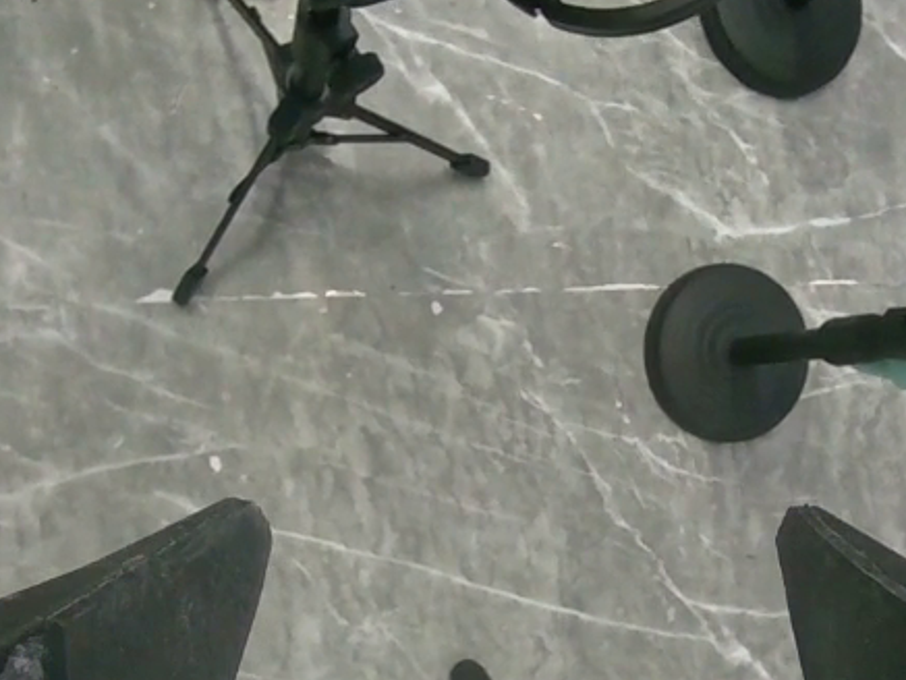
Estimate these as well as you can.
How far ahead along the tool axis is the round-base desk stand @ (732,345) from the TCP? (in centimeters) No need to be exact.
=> I'd say 30 cm.
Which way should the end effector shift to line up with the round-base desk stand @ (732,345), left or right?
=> Confirmed: right.
